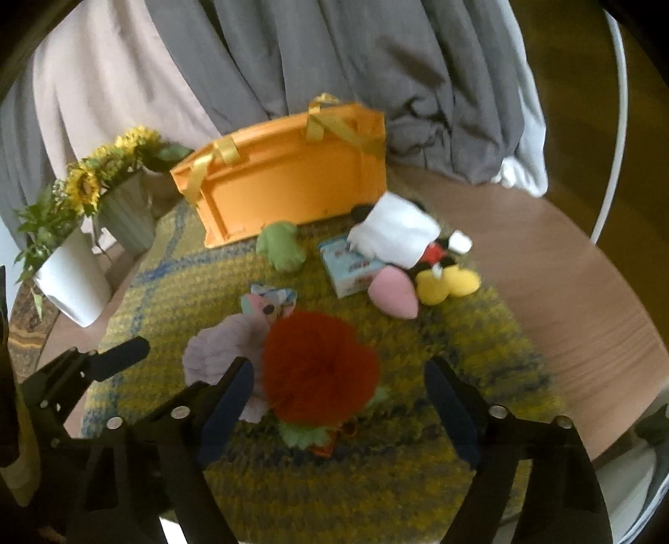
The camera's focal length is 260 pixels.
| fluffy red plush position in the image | (320, 370) |
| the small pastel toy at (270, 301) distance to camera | 9 in |
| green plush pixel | (280, 249) |
